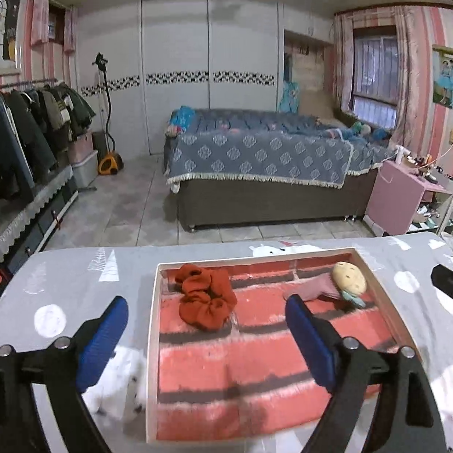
narrower than 5 cm, the orange scrunchie?
Answer: No
What's the camera depth reading for the shallow white-walled box at column 238, row 381 in cm? Roughly is fine.
Answer: Roughly 21 cm
Of the clothes rail at column 53, row 79 and the orange scrunchie, which has the smaller depth?
Answer: The orange scrunchie
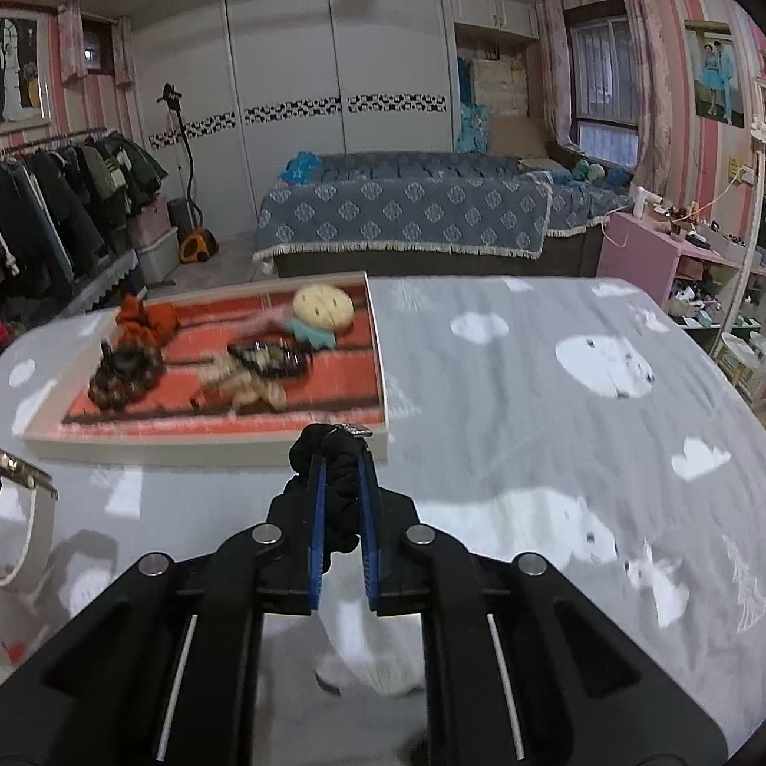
narrower than 3 cm, the cream plush cookie?
Answer: No
What's the camera depth reading for the grey cloth at column 492, row 421 in cm? Roughly is fine.
Answer: Roughly 25 cm
Of the cream plush cookie and the black scrunchie, which has the smaller depth?
Answer: The black scrunchie
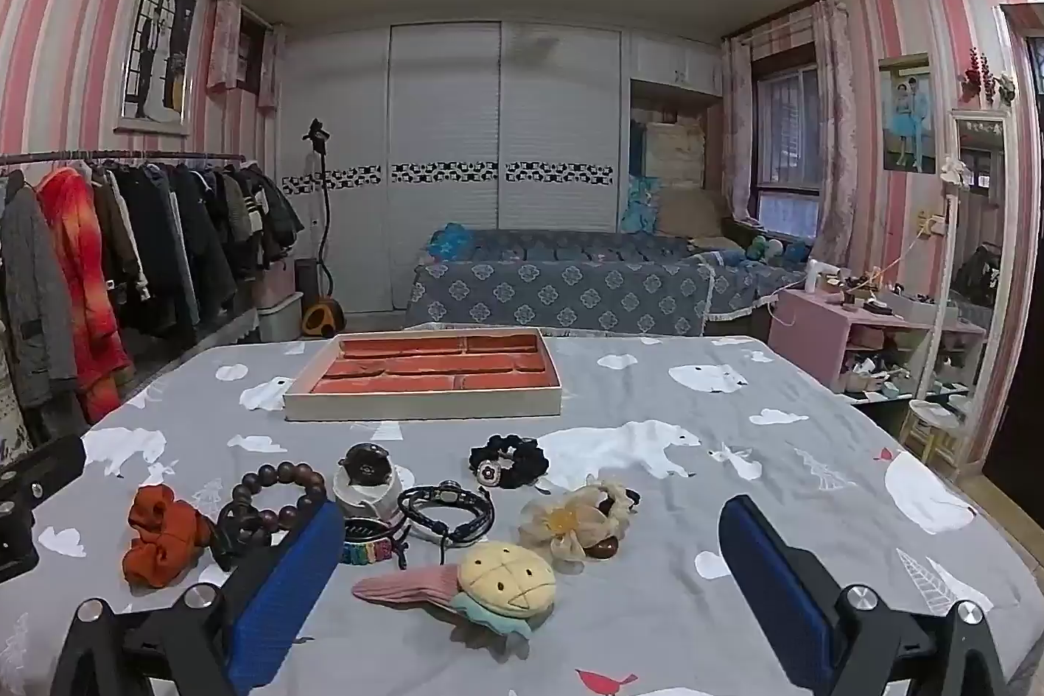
What's the camera depth reading for the orange scrunchie at column 173, row 532 in cm? Roughly is fine.
Answer: Roughly 25 cm
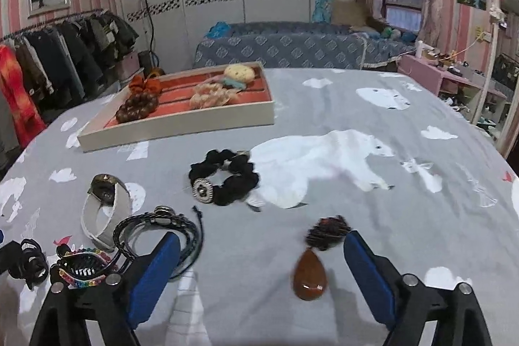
What's the camera depth reading for the black scrunchie at column 244, row 180 in cm? Roughly is fine.
Answer: Roughly 20 cm
